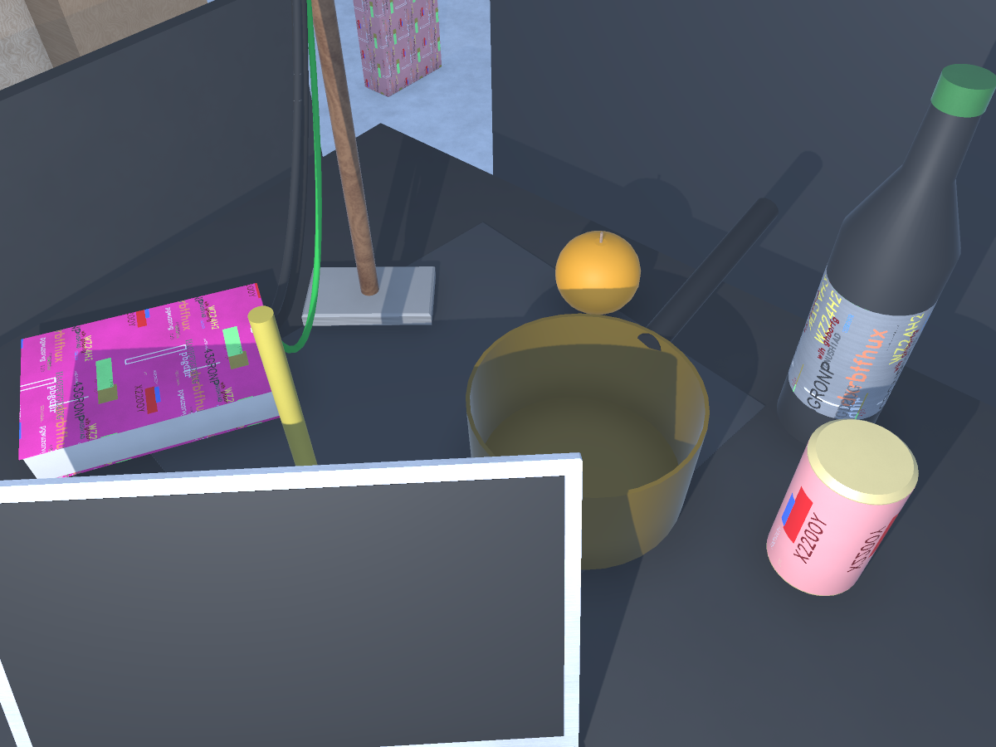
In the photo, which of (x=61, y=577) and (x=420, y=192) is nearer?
(x=61, y=577)

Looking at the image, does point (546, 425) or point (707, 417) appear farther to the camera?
point (546, 425)

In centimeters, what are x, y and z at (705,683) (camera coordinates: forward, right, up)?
(54.2, 13.5, -20.2)

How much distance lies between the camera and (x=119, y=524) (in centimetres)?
42.4

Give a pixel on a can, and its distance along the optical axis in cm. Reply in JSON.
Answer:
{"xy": [840, 505], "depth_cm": 50.5}

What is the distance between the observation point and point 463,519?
0.431 metres

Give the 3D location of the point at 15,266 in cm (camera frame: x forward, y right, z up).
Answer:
(88.7, -51.6, 11.5)

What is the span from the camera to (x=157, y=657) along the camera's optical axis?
46.1 centimetres

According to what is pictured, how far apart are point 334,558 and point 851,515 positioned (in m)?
0.309

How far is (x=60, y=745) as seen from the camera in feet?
1.593

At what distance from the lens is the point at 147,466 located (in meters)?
0.665

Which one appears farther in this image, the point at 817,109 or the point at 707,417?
the point at 817,109

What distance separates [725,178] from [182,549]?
79.7 centimetres

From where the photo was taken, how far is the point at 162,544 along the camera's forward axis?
1.410 feet

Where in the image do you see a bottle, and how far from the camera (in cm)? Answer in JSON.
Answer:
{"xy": [886, 269], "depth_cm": 53.4}

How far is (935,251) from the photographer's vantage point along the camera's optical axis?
525 millimetres

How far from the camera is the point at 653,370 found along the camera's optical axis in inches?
25.38

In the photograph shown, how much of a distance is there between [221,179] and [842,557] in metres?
0.846

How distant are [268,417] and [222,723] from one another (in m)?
0.270
